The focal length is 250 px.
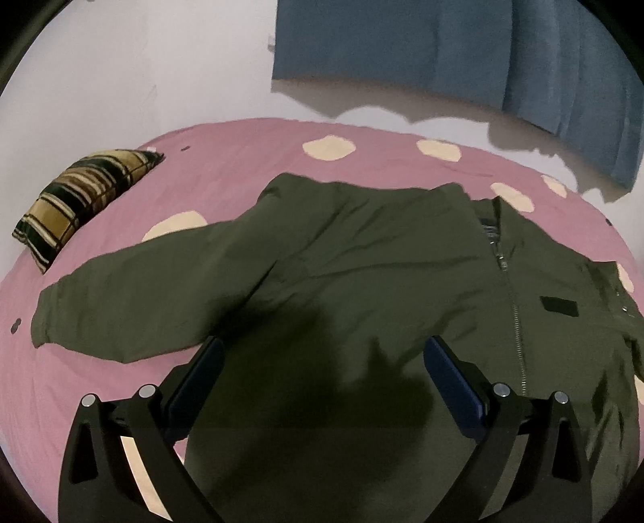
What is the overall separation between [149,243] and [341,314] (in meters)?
0.24

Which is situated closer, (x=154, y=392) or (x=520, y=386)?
(x=154, y=392)

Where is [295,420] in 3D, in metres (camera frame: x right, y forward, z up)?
(-0.017, 0.133, -0.094)

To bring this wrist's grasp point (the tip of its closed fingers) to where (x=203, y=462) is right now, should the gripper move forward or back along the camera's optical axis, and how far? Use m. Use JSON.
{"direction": "back", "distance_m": 0.026}

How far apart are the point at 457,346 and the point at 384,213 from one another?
6.98 inches

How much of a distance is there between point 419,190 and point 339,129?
31.1cm

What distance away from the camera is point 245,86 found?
2.120 ft

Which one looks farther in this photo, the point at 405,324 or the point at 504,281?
the point at 504,281

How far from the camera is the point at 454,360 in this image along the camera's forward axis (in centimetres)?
8.3

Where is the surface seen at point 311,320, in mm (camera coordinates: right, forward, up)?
(-9, 184, -38)

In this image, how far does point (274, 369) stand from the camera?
0.16 metres

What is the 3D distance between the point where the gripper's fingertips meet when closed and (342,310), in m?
0.06

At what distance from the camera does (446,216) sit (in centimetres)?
29.0

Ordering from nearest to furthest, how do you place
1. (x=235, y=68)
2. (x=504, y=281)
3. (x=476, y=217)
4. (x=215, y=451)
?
(x=215, y=451), (x=504, y=281), (x=476, y=217), (x=235, y=68)

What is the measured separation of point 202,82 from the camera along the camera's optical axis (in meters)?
0.64

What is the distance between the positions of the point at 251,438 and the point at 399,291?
16.5 centimetres

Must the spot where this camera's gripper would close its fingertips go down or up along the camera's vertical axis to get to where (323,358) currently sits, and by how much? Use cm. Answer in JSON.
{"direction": "down", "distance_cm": 2.7}

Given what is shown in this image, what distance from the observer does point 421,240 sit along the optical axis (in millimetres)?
260

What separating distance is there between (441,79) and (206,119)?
2.718 ft

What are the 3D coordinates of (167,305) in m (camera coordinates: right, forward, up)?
(-0.133, 0.180, -0.030)

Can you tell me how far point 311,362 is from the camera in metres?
0.16

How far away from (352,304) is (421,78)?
0.65 metres

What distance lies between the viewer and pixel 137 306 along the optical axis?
0.600ft

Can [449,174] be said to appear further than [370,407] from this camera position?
Yes

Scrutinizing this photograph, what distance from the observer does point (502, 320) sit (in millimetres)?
189

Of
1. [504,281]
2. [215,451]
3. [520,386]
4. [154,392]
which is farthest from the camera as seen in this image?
[504,281]

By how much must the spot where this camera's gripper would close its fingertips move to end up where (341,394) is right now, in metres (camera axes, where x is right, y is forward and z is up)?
(0.012, 0.016, -0.046)
